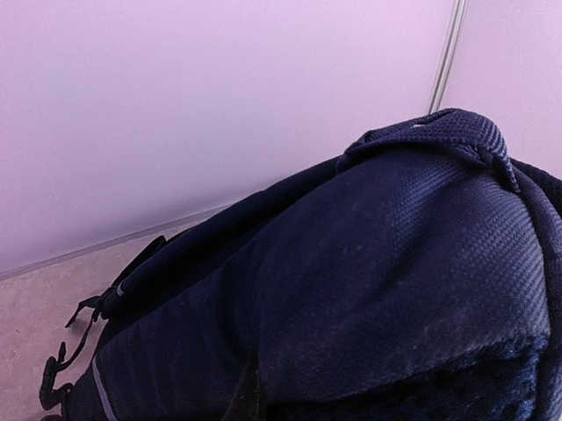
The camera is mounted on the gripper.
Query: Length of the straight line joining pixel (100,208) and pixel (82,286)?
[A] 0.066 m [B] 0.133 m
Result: B
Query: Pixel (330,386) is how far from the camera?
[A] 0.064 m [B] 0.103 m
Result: A
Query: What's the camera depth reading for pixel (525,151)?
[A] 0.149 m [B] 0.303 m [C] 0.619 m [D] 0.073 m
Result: C
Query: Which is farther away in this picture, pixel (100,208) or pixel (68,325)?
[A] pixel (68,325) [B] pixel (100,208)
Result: B
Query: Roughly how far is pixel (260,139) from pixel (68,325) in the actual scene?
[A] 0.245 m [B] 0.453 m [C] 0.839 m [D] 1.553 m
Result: B
